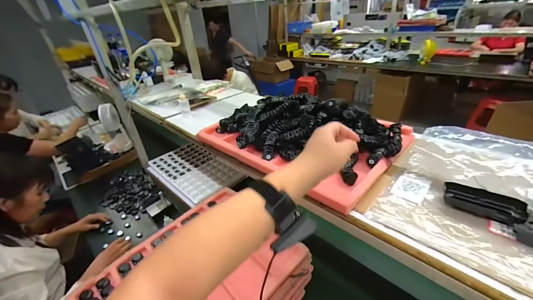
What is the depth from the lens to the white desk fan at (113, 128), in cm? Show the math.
Edges: (99, 105), (121, 152)
Physical span across the view ~ 31.4 cm
Apparent span = sqrt((121 - 99)**2 + (152 - 105)**2) = 52 px
Focal length ~ 240 px
Depth = focal length * physical span / apparent span = 240 * 31.4 / 52 = 144.9 cm
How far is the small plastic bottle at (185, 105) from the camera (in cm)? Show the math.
Edges: (181, 94), (187, 117)
Physical span across the view ~ 8.9 cm
Apparent span = sqrt((187 - 181)**2 + (117 - 94)**2) = 24 px
Depth = focal length * physical span / apparent span = 240 * 8.9 / 24 = 89.0 cm
